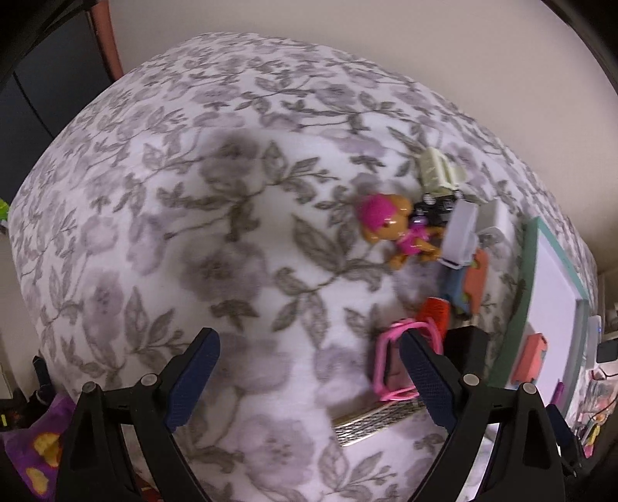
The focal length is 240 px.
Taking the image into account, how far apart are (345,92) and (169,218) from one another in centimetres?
28.8

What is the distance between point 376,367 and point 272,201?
0.528 ft

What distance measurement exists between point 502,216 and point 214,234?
28.5 cm

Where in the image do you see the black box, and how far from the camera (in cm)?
(466, 350), 14.2 cm

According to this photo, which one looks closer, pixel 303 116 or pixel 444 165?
pixel 444 165

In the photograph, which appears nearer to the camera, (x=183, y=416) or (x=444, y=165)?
(x=183, y=416)

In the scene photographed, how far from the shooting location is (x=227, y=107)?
0.805 ft

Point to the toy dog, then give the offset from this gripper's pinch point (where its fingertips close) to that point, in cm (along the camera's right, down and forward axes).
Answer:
(390, 228), offset (6.5, -6.3, 4.5)

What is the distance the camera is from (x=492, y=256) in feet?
0.697

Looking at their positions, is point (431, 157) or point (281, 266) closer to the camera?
point (281, 266)

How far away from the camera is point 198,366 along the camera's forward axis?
0.282ft

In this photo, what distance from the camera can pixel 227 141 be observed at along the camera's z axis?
0.711 feet

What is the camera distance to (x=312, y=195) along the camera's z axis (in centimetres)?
21.0

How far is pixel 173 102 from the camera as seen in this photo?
0.248m

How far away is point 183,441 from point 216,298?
0.416ft

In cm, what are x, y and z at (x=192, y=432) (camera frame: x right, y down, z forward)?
(-9.1, 13.2, 13.7)

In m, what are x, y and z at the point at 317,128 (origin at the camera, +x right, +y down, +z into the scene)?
(0.011, -0.158, 0.241)

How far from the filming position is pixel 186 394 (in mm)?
72

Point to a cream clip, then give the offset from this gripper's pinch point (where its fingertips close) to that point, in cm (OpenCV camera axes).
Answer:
(438,174), offset (13.2, -12.6, 7.0)

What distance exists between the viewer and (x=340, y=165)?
8.84 inches
